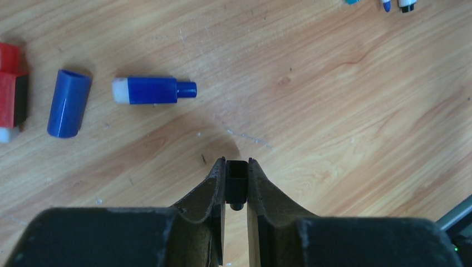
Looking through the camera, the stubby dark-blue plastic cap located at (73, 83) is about 105 millimeters away.
